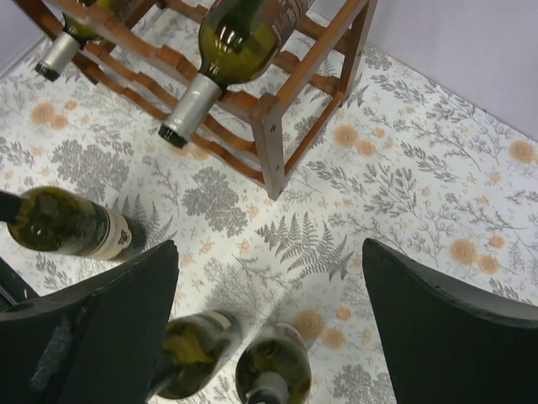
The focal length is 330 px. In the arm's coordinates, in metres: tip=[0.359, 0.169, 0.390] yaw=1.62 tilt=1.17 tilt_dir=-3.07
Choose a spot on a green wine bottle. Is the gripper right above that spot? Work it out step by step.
Green wine bottle: pixel (273, 374)
Going straight down, the gripper lands at: (285, 290)
Offset right in the image ≈ -0.006 m
Offset up in the image ≈ -0.080 m
Image right, in the arm's axes = (cos(yaw), sin(yaw)) = (cos(1.62), sin(1.62)) = (-0.049, 0.999)
Image up, in the arm's axes = (-sin(yaw), cos(yaw)) = (-0.999, -0.049)
Move = offset right · image right + offset up · image up = -0.006 · (-0.049, 0.999) + (-0.080) · (-0.999, -0.049) = (0.080, -0.002) m
New position = tip + move = (0.359, 0.169) + (0.080, -0.002) = (0.439, 0.167) m
Length of the move = √(0.080² + (-0.002)²) = 0.080 m
Lined up (within 0.02 m)? 0.080 ≥ 0.02, so no
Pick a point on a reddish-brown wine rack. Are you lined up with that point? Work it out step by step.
Reddish-brown wine rack: pixel (264, 111)
Going straight down, the gripper lands at: (285, 290)
Offset right in the image ≈ -0.010 m
Offset up in the image ≈ 0.139 m
Image right, in the arm's axes = (cos(yaw), sin(yaw)) = (cos(1.62), sin(1.62)) = (-0.049, 0.999)
Image up, in the arm's axes = (-sin(yaw), cos(yaw)) = (-0.999, -0.049)
Move = offset right · image right + offset up · image up = -0.010 · (-0.049, 0.999) + 0.139 · (-0.999, -0.049) = (-0.138, -0.017) m
New position = tip + move = (0.359, 0.169) + (-0.138, -0.017) = (0.221, 0.152) m
Length of the move = √((-0.138)² + (-0.017)²) = 0.139 m
Lined up (within 0.02 m)? 0.139 ≥ 0.02, so no
